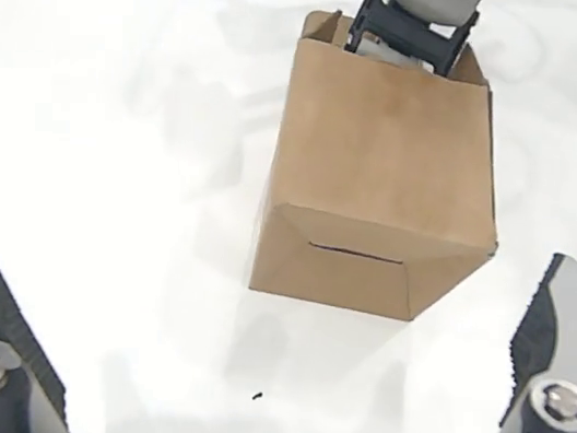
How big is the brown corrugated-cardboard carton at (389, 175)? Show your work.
Actual size ≈ 10.6 cm
Edge pixels: (362, 310), (411, 69)
Apparent size = √((411 − 362)² + (310 − 69)²) = 246 px
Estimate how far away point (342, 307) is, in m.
0.25
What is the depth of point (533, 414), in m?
0.08
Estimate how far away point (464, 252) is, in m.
0.19
